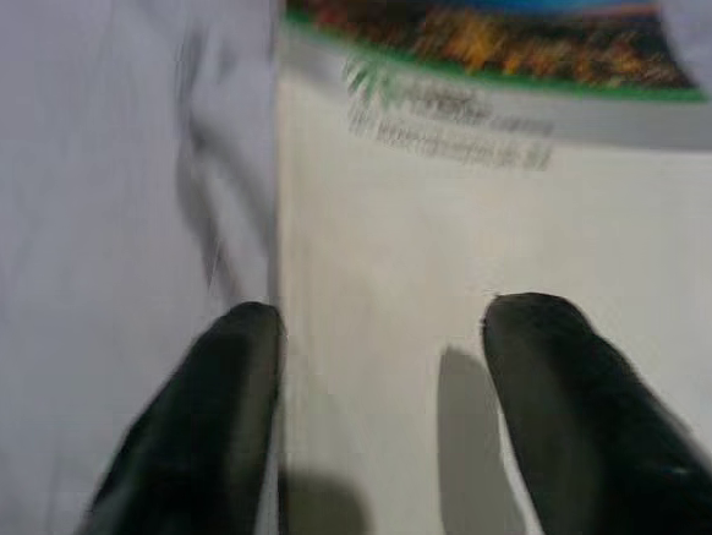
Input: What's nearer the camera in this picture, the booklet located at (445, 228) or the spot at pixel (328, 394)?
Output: The spot at pixel (328, 394).
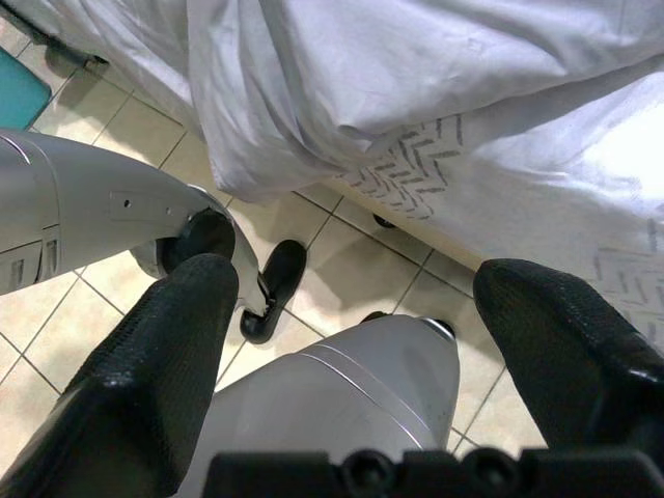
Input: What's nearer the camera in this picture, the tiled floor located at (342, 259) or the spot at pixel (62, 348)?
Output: The tiled floor located at (342, 259).
